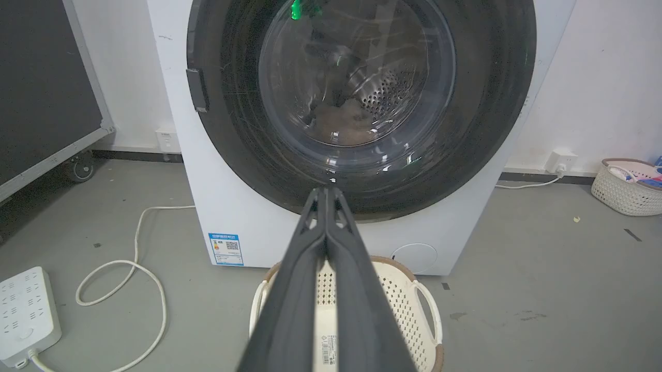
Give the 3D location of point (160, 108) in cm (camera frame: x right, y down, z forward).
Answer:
(-68.5, -29.1, 99.5)

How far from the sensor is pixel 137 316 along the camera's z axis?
545 millimetres

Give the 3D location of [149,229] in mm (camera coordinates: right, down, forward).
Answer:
(-562, 150, 771)

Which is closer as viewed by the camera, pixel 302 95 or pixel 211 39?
pixel 211 39

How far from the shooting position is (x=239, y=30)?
0.349 m

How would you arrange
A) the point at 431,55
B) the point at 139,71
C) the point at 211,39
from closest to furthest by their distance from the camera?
the point at 211,39
the point at 431,55
the point at 139,71

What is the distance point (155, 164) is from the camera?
110.5 centimetres

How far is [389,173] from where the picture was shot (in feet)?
1.473

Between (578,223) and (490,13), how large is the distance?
3.278 ft

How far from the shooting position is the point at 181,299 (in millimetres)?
585

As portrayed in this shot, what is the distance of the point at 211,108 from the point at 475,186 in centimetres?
50.3

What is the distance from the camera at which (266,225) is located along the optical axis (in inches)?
22.04

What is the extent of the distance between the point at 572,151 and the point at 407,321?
3.758 ft

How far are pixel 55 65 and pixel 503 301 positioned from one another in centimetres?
150.5

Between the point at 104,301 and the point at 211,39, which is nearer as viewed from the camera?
the point at 211,39

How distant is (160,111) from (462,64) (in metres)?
1.094

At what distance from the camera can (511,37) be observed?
323 mm

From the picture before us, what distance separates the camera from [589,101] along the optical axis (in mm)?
946

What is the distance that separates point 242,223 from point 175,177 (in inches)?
25.21

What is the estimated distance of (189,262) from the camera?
2.218 feet

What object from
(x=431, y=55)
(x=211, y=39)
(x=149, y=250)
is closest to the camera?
(x=211, y=39)

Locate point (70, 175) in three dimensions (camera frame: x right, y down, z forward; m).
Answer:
(-0.994, -0.022, 0.916)

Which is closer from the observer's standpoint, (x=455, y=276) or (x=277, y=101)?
(x=277, y=101)
